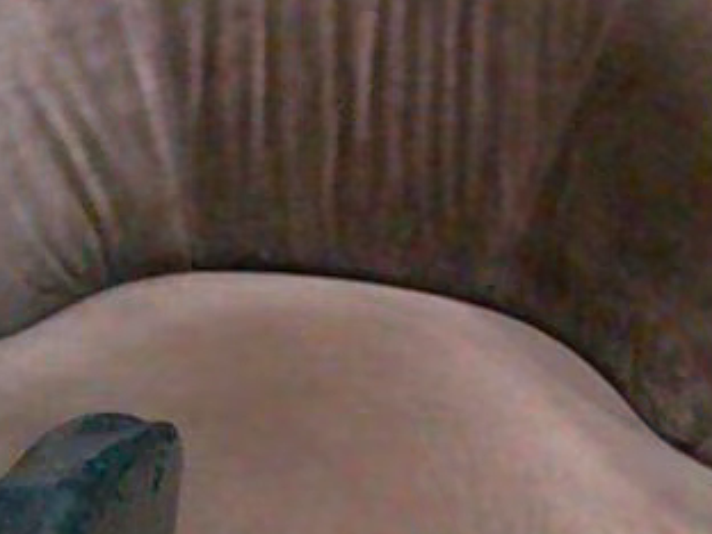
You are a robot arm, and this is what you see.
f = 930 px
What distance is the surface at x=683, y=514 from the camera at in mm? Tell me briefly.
The surface at x=683, y=514 has a depth from the camera of 634mm.
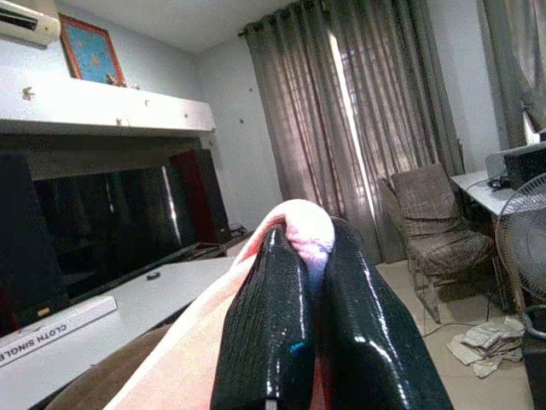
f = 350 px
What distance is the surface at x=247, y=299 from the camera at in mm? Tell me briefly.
The surface at x=247, y=299 has a depth from the camera of 67mm.
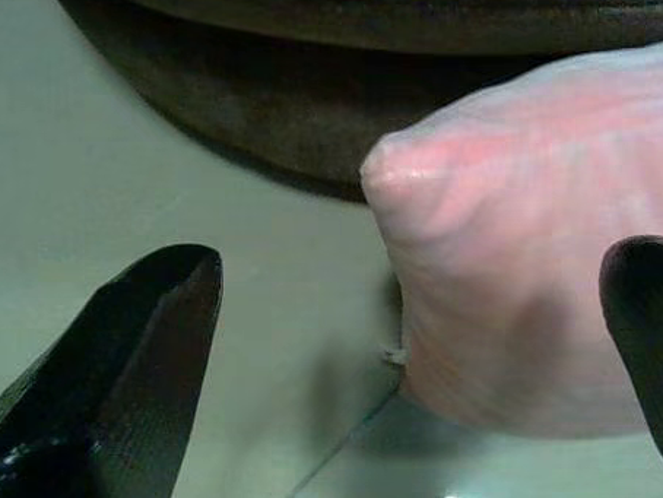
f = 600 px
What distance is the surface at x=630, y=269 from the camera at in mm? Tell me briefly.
The surface at x=630, y=269 has a depth from the camera of 92mm.
